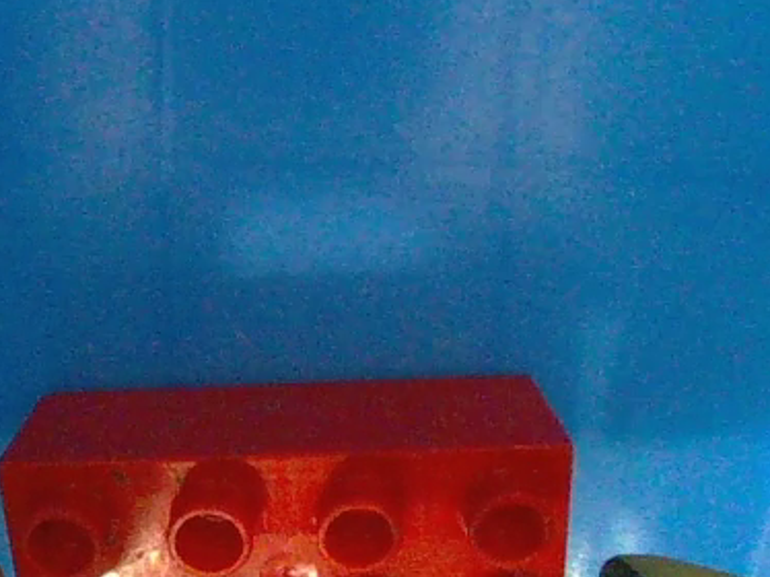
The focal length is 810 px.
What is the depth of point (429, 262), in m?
0.11
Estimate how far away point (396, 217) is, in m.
0.10
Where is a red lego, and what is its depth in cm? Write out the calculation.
Position in the image: (363, 534)
Endpoints: (13, 545), (567, 527)
Size in the image = √((567 − 13)² + (545 − 527)²) = 554 px
Real size ≈ 6.5 cm
Depth = focal length × real size / size in the image = 810 × 6.5 / 554 = 9.5 cm
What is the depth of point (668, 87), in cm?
9.9
